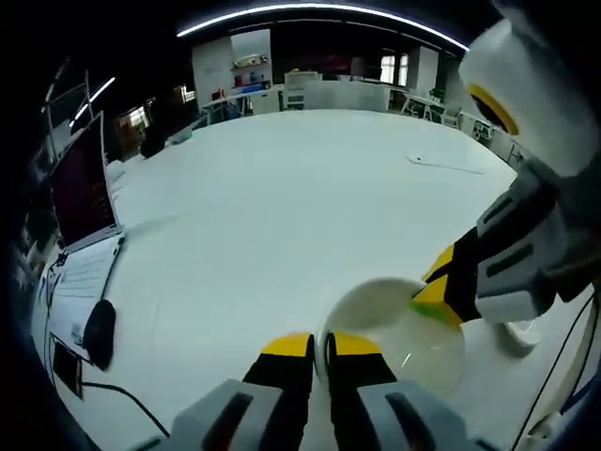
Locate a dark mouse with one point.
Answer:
(99, 329)

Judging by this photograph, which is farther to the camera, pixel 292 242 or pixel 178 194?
pixel 178 194

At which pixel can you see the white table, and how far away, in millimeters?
(283, 198), 295 millimeters

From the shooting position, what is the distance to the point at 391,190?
0.31 m

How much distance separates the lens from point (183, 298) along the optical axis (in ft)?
0.60

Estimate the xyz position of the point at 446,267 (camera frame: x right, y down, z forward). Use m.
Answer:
(0.092, 0.016, 0.117)

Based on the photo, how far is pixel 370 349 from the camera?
3.25 inches

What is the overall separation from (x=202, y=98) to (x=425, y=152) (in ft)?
17.81

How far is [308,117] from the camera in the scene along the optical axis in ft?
2.14

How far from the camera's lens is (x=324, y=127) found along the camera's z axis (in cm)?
55.3

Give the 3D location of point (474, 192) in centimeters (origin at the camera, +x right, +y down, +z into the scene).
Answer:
(35.8, -11.7, 32.8)

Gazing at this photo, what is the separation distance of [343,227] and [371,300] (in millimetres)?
134

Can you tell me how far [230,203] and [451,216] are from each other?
0.36 meters

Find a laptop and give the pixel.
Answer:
(84, 203)

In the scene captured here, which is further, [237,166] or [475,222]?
[237,166]

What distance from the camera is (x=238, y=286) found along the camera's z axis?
197mm

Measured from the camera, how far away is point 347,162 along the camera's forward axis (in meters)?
0.38

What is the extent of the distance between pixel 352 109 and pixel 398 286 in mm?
1041

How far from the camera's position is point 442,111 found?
244.6 cm
